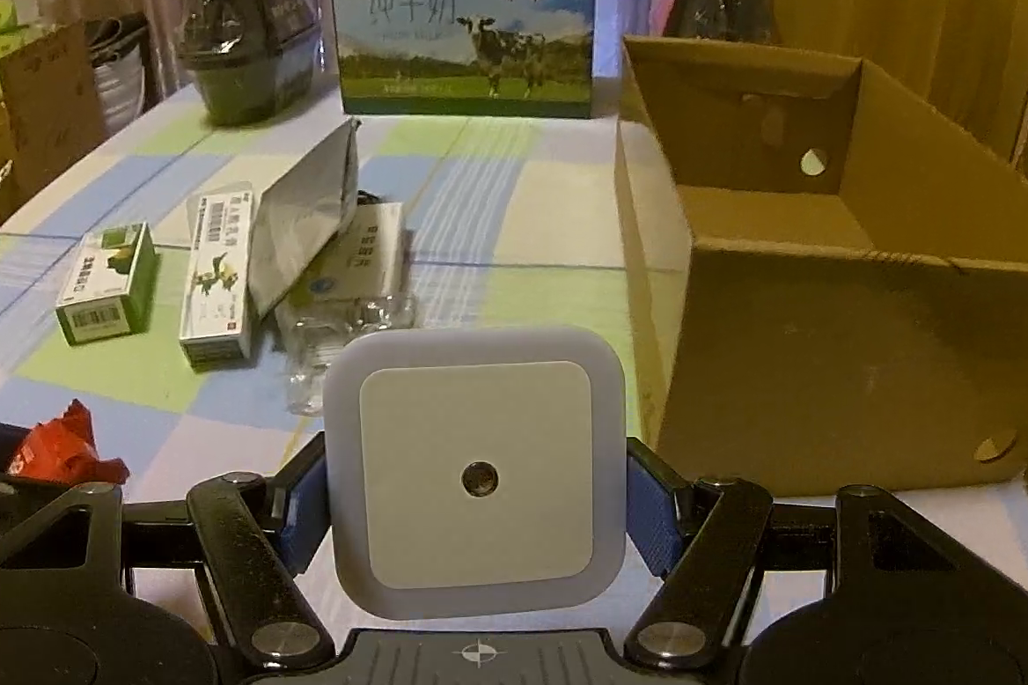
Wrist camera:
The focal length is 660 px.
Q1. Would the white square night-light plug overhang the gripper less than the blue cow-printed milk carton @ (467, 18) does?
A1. yes

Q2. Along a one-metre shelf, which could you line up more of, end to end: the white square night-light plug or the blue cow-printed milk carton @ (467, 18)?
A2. the white square night-light plug

